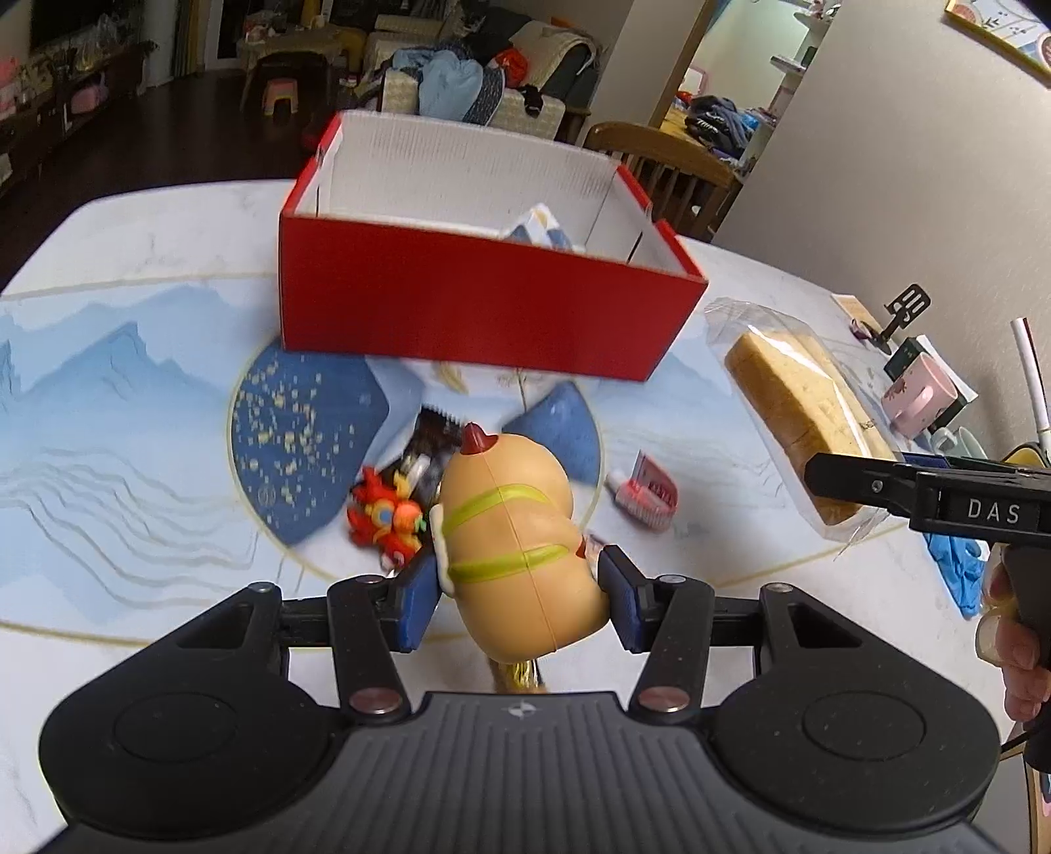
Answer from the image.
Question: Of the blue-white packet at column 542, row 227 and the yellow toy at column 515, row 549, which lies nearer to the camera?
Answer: The yellow toy is in front.

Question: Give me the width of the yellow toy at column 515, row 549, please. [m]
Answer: Approximately 0.040 m.

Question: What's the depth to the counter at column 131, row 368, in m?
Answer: I'd say 0.259 m.

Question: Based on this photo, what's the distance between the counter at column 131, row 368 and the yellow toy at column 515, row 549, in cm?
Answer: Roughly 30.7 cm.

